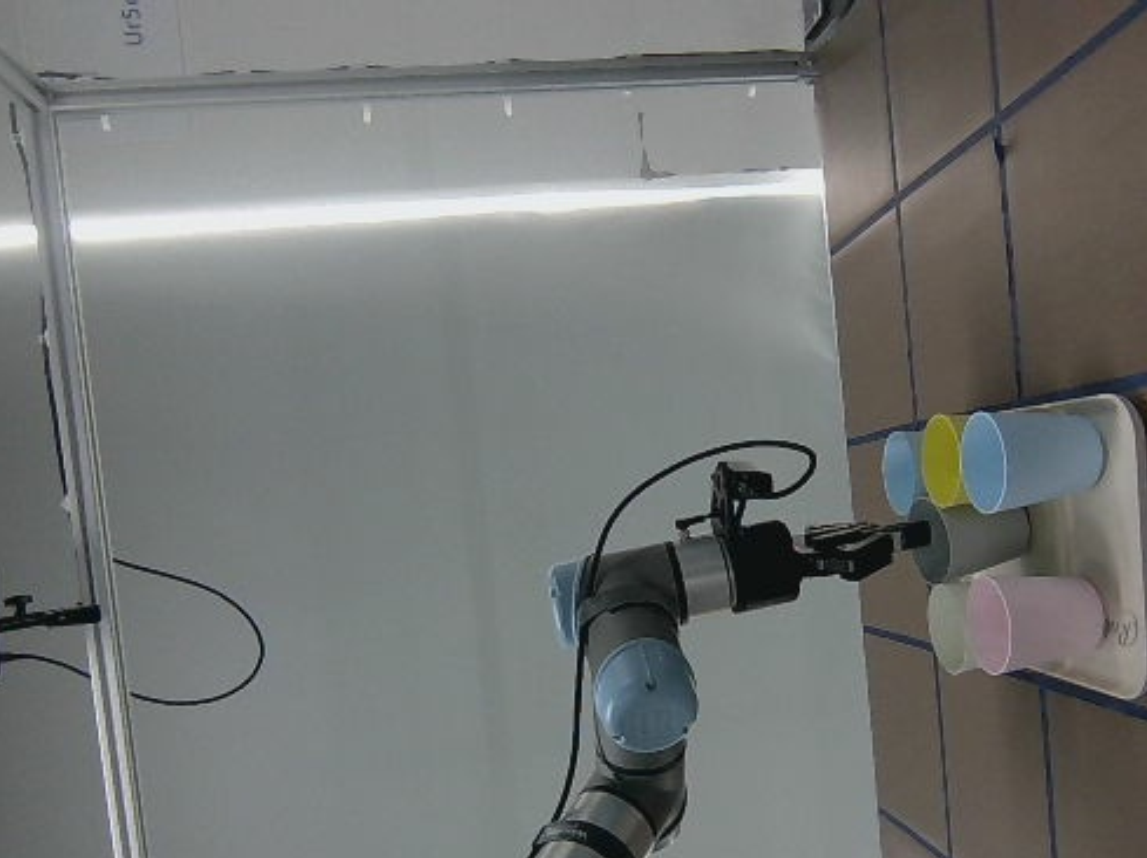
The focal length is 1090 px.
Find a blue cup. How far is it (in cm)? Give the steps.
Location: (1026, 458)
Endpoints: (961, 464), (1104, 454)
Apparent size = sqrt((1104 - 961)^2 + (464 - 454)^2) = 143 px
Physical size ≈ 10.2 cm
Distance = focal length * physical size / apparent size = 1090 * 10.2 / 143 = 77.7 cm
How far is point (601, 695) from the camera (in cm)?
81.6
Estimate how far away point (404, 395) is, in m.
2.56
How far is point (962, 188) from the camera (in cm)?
99.5
